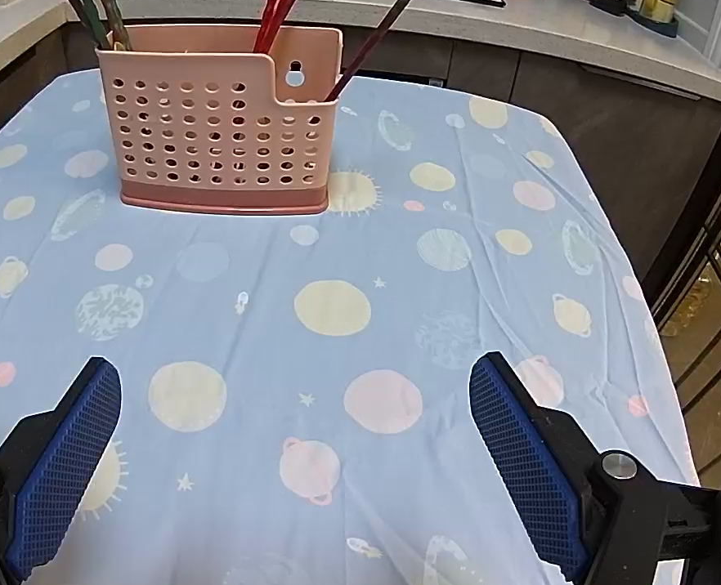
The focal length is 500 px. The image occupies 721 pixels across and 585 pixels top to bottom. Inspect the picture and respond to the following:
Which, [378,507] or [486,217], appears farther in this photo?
[486,217]

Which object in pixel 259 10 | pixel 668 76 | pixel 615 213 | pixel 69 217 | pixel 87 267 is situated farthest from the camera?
pixel 615 213

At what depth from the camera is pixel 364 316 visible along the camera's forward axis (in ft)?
1.19

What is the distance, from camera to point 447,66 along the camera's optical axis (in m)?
0.78

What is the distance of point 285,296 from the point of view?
14.40 inches

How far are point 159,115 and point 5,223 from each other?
0.18 m

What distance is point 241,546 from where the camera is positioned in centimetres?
24.4

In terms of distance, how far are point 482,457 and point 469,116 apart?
1.368 feet

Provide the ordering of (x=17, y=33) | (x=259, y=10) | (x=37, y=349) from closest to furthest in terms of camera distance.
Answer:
(x=37, y=349)
(x=17, y=33)
(x=259, y=10)

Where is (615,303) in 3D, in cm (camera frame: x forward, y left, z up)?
(40.4, -22.3, -1.5)

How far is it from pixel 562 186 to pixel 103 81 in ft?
1.50

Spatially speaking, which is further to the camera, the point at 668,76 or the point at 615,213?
the point at 615,213

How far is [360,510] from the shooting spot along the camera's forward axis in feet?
0.88

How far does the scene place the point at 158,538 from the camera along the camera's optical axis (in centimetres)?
23.8

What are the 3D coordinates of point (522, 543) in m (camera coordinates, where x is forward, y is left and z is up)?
(0.262, -0.098, -0.149)

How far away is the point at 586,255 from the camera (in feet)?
1.45

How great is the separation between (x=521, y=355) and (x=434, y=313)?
73 mm

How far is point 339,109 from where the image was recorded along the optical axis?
551mm

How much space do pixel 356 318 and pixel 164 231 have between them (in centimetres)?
17.3

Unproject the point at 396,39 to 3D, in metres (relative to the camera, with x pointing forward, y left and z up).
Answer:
(0.747, -0.068, 0.404)

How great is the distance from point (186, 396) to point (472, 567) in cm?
19.9

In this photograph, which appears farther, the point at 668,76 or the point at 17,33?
the point at 668,76

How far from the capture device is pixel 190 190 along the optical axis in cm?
40.3
